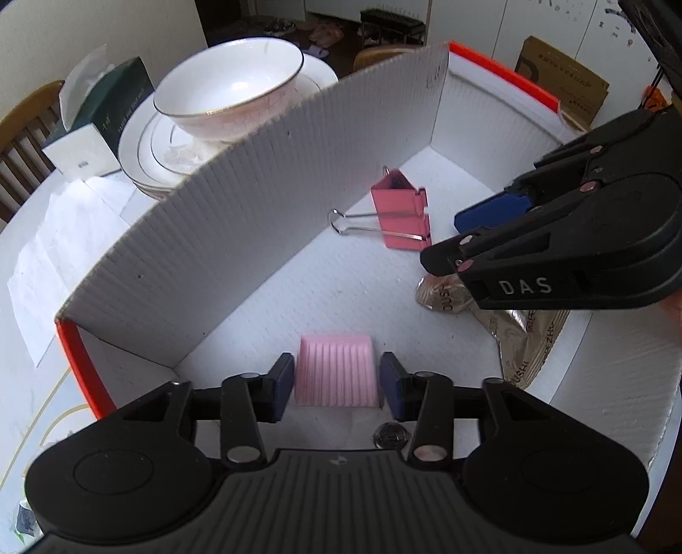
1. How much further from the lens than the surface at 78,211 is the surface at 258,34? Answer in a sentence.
The camera's distance to the surface at 258,34 is greater than its distance to the surface at 78,211 by 1.567 m.
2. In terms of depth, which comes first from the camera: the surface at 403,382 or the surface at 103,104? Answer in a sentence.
Looking at the surface at 403,382 and the surface at 103,104, the camera sits closer to the surface at 403,382.
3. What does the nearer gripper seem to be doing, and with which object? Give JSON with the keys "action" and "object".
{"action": "picking up or placing", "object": "pink ribbed block"}
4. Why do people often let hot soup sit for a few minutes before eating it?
They let it cool so that it doesn't burn their mouth.
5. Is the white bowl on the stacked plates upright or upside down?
Upright
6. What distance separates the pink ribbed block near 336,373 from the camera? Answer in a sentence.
The depth of the pink ribbed block near 336,373 is 0.158 m.
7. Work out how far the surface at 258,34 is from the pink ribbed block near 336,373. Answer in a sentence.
The 3D distance between the surface at 258,34 and the pink ribbed block near 336,373 comes to 2.609 m.
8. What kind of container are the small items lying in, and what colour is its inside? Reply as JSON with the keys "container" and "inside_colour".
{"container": "open cardboard box", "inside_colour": "white"}
